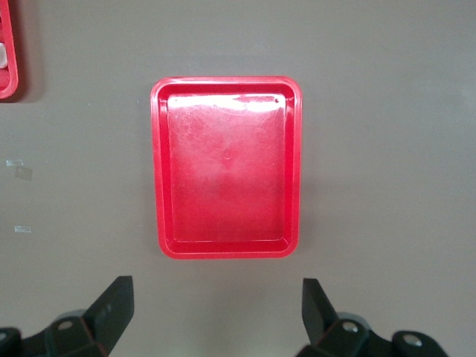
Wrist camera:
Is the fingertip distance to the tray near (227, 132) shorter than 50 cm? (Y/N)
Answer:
Y.
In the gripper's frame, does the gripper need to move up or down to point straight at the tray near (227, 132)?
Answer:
Up.
